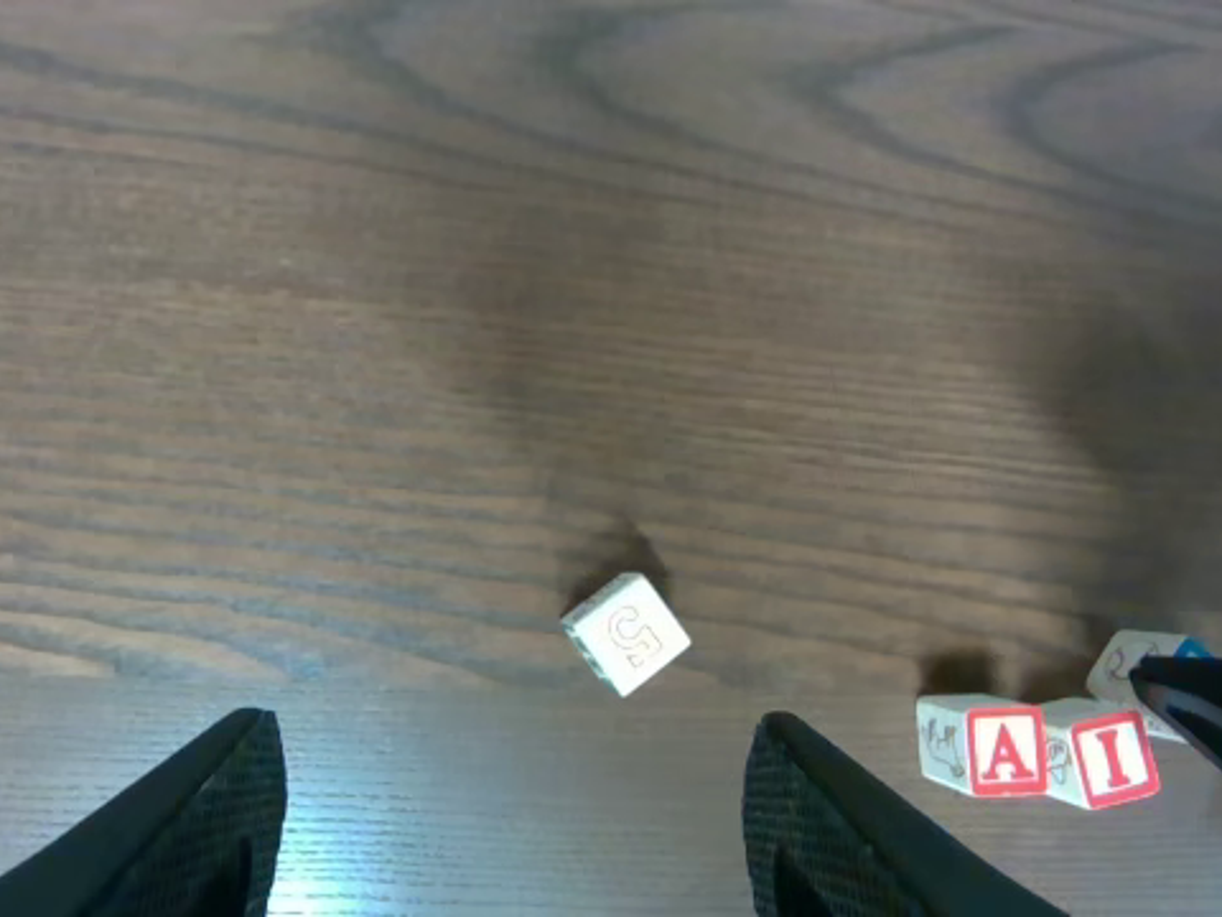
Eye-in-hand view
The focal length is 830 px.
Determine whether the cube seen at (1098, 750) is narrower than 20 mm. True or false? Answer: false
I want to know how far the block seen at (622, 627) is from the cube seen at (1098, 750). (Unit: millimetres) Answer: 180
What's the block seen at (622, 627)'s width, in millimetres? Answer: 32
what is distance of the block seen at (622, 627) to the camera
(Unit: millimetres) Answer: 280
